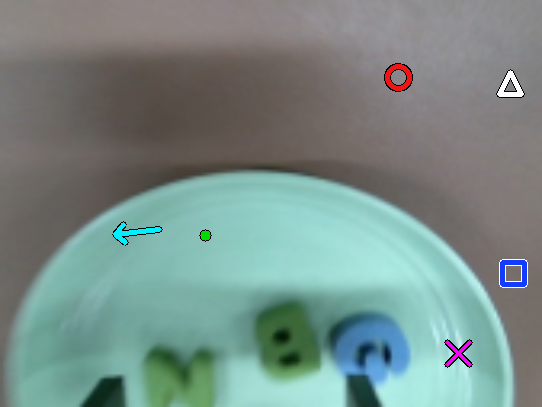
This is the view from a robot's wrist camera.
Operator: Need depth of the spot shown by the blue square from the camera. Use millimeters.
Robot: ~189 mm
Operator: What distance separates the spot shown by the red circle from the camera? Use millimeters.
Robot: ~171 mm
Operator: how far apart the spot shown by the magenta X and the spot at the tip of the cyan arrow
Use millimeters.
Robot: ~146 mm
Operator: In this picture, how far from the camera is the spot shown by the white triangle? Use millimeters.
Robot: ~170 mm
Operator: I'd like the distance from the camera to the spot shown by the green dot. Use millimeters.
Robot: ~185 mm
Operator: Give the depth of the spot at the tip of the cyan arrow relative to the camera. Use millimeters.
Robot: ~175 mm
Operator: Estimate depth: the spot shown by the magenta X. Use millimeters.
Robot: ~188 mm
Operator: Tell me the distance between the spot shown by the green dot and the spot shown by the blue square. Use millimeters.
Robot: ~127 mm
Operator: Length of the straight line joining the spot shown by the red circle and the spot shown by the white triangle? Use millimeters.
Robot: ~40 mm
